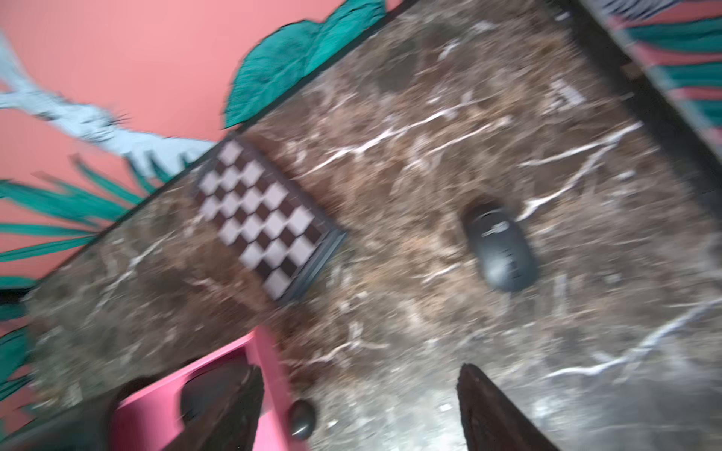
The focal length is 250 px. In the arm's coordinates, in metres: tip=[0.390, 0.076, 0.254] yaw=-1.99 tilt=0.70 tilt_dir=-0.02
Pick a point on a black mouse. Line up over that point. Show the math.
Black mouse: at (500, 248)
Where the gripper would land: (419, 308)
Error right in the image ~ 0.092 m
Error up in the image ~ 0.065 m
Image right, in the arm's axes = (cos(yaw), sin(yaw)) = (cos(-1.99), sin(-1.99)) = (-0.407, -0.913)
Image up, in the arm's axes = (-sin(yaw), cos(yaw)) = (0.913, -0.407)
Move = error right * image right + error up * image up = 0.092 * (-0.407, -0.913) + 0.065 * (0.913, -0.407) = (0.022, -0.110) m
Goal = tip + move = (0.390, 0.076) + (0.022, -0.110) = (0.412, -0.034) m
Length of the move = sqrt(0.022**2 + (-0.110)**2) = 0.112 m
Lined up before moving (within 0.02 m)? 0.112 >= 0.02, so no
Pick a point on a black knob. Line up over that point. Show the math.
Black knob: at (302, 412)
Where the gripper would land: (419, 308)
Error right in the image ~ -0.093 m
Error up in the image ~ -0.076 m
Image right, in the arm's axes = (cos(yaw), sin(yaw)) = (cos(-1.99), sin(-1.99)) = (-0.407, -0.913)
Image up, in the arm's axes = (-sin(yaw), cos(yaw)) = (0.913, -0.407)
Move = error right * image right + error up * image up = -0.093 * (-0.407, -0.913) + (-0.076) * (0.913, -0.407) = (-0.032, 0.116) m
Goal = tip + move = (0.390, 0.076) + (-0.032, 0.116) = (0.358, 0.192) m
Length of the move = sqrt((-0.032)**2 + 0.116**2) = 0.120 m
Lined up before moving (within 0.02 m)? 0.120 >= 0.02, so no
